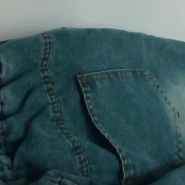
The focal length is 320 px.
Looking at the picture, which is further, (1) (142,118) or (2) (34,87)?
(1) (142,118)

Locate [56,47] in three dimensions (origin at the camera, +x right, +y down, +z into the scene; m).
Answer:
(-0.030, -0.038, 0.274)

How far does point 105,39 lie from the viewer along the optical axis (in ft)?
1.051

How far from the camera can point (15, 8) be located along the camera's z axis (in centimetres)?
29.2

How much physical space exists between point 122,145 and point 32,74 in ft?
0.333

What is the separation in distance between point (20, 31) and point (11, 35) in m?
0.011

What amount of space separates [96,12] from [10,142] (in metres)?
0.197

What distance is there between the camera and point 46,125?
24.3cm

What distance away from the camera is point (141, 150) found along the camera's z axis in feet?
0.987

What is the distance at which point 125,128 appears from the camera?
11.90 inches

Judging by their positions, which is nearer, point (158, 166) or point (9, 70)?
point (9, 70)

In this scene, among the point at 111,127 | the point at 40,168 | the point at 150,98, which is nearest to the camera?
the point at 40,168

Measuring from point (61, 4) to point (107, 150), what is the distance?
16.0cm

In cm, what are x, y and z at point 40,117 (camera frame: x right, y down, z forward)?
(-4.0, 1.9, 24.3)

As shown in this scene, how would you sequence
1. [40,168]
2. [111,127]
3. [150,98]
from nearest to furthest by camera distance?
[40,168], [111,127], [150,98]

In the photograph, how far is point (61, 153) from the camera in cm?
23.1

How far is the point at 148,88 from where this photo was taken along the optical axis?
34.9 centimetres

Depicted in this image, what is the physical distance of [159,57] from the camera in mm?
379

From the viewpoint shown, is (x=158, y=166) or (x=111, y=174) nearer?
(x=111, y=174)

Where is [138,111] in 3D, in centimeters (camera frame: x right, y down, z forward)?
(4.6, 2.0, 32.5)

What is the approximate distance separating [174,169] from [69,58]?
0.145m

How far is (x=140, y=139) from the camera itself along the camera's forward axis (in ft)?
1.016

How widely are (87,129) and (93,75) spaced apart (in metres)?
0.054
